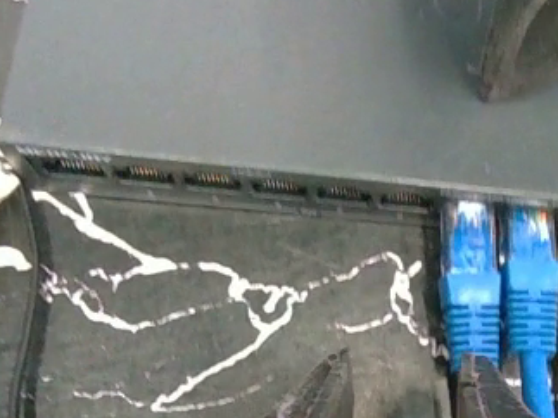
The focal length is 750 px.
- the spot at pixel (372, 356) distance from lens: 0.172m
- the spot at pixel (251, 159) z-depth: 0.164m
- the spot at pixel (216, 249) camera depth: 0.182m
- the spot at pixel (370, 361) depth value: 0.172m
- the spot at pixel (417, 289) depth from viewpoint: 0.179m
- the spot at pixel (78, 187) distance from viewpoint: 0.188m
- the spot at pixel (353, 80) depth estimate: 0.171m
